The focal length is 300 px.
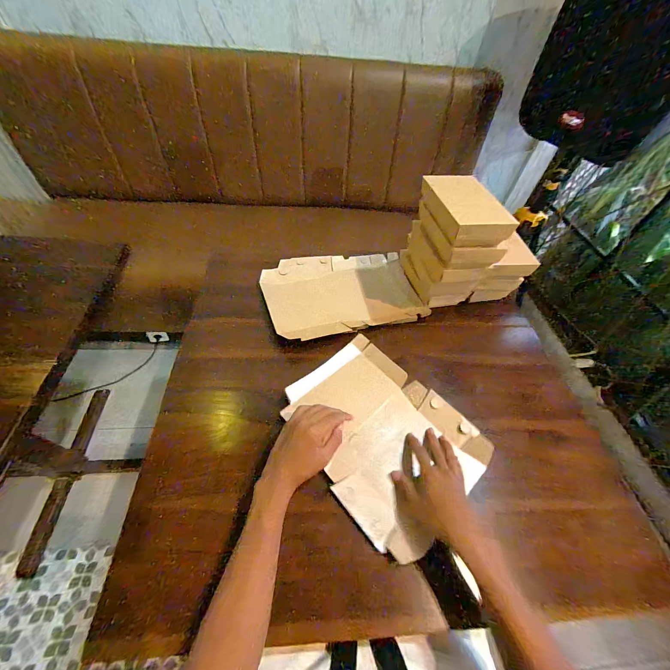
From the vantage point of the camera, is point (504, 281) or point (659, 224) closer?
point (504, 281)

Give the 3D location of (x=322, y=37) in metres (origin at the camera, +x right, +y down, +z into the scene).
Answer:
(-0.047, -1.153, 1.147)

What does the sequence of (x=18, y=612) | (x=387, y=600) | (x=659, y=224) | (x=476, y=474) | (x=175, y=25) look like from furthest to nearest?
(x=659, y=224)
(x=175, y=25)
(x=18, y=612)
(x=476, y=474)
(x=387, y=600)

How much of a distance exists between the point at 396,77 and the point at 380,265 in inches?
35.15

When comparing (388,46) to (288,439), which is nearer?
(288,439)

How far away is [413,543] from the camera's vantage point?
1.354 feet

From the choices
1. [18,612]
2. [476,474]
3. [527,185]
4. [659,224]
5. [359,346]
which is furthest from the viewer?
[527,185]

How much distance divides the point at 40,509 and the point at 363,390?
1311mm

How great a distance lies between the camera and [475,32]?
1119 mm

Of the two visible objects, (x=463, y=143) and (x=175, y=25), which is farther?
(x=463, y=143)

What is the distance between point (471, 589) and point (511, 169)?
72.05 inches

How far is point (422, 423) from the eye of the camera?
52.5 cm

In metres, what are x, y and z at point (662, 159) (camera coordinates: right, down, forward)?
(1.377, -0.738, 1.244)

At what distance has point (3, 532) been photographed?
98.3cm

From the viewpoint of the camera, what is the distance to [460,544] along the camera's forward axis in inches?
15.60

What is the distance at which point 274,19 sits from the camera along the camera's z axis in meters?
1.106

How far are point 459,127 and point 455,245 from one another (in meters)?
1.106

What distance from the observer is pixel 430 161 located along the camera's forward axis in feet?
4.561

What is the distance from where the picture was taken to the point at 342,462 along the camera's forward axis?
47.7 cm

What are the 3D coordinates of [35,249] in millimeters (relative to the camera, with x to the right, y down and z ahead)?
(-502, -143, 495)

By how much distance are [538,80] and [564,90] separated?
9.3cm

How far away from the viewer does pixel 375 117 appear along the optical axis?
1.244 meters

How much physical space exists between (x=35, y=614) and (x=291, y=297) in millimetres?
1249
